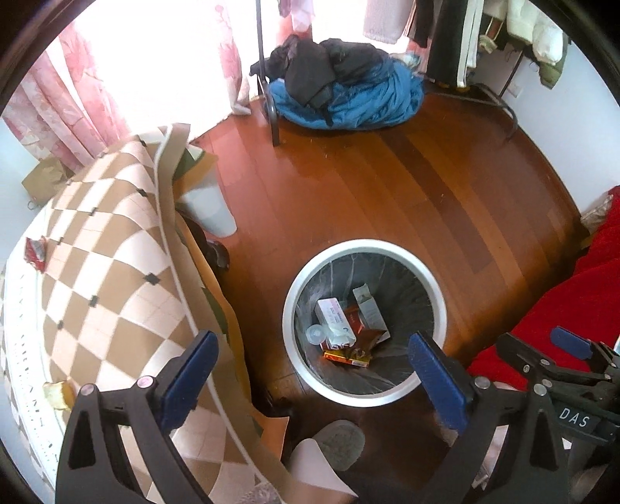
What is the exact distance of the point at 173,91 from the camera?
22.18 inches

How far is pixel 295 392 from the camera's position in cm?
52.9

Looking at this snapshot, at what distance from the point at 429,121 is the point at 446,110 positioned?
227 millimetres

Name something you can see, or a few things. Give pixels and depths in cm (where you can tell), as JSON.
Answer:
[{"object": "round white-rimmed trash bin", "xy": [433, 289], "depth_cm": 33.7}, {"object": "dark red wrapper", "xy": [369, 337], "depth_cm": 45.6}, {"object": "clear plastic cup", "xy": [316, 333]}, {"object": "food scrap", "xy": [58, 393]}, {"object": "red snack bag", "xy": [35, 252]}, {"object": "checkered tablecloth table", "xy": [97, 279]}]

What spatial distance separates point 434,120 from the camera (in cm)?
86.9

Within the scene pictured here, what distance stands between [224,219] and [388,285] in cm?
43.4

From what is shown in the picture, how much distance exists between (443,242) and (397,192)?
8.64 inches

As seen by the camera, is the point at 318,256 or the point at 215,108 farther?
the point at 215,108

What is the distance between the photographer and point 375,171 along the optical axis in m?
0.74

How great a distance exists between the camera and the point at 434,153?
2.584 feet

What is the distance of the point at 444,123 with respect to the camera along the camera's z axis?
0.86 meters

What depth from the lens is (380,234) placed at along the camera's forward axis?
668 mm

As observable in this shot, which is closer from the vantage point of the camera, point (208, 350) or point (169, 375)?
point (169, 375)

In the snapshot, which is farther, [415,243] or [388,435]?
[415,243]

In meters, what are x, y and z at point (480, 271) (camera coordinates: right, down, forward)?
(0.546, 0.026, 0.632)

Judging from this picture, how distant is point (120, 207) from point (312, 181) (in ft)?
1.99

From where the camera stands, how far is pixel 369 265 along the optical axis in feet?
1.35

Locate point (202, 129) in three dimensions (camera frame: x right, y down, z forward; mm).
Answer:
(-456, -553, 797)
